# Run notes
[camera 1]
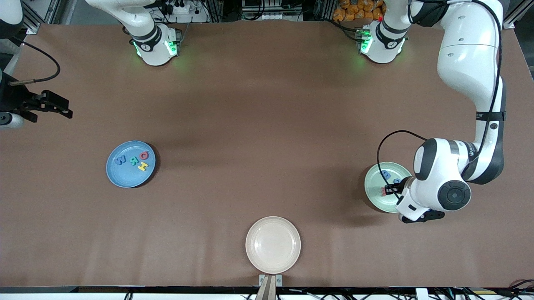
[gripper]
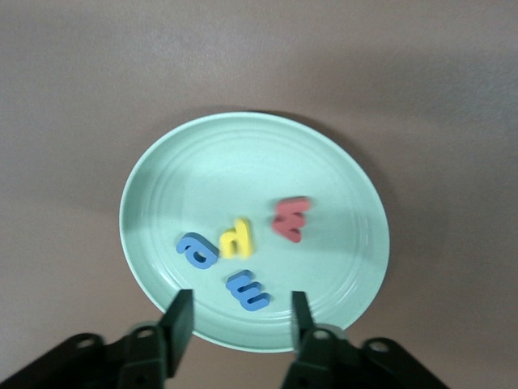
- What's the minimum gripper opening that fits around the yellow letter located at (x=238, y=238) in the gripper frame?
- 1.0 inches
